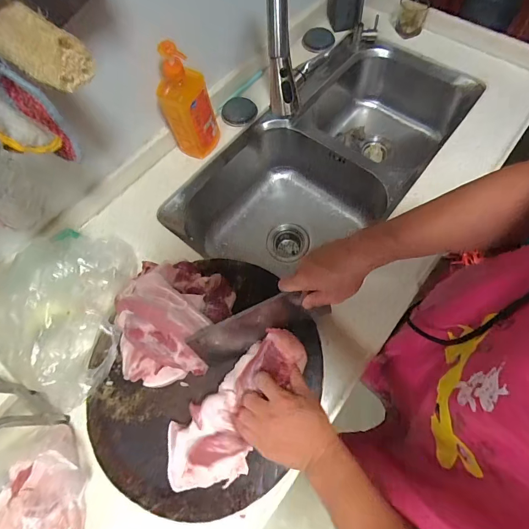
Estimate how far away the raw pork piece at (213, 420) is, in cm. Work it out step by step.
Opposite edges: (169, 484), (307, 356)
Physical span ≈ 26.4 cm
Span in the image = √((307 - 169)² + (484 - 356)²) = 188 px
Focal length ≈ 360 px
Depth = focal length × physical span / span in the image = 360 × 26.4 / 188 = 50.6 cm
